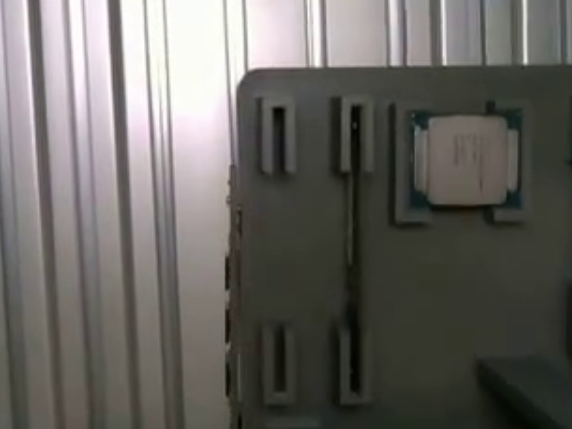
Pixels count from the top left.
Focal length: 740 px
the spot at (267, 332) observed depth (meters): 0.364
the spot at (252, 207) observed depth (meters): 0.365
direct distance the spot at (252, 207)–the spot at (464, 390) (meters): 0.141
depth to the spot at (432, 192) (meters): 0.362
